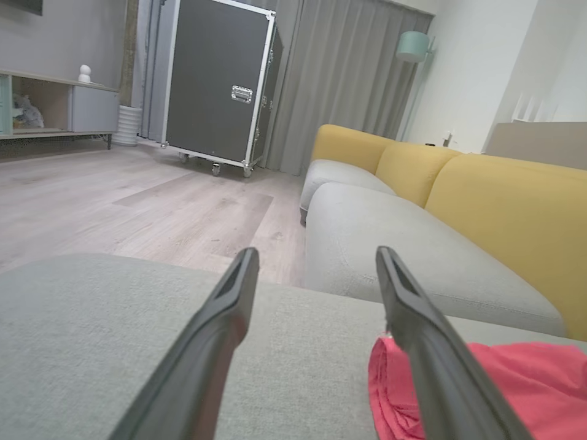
How much distance separates the camera from the spot at (48,209)? In m, please.

1.30 m.

Which object has the greater depth, the spot at (465,73) or the spot at (367,60)?

The spot at (367,60).

What's the z-distance of the spot at (540,81) from the camera? In m, please.

1.58 m.

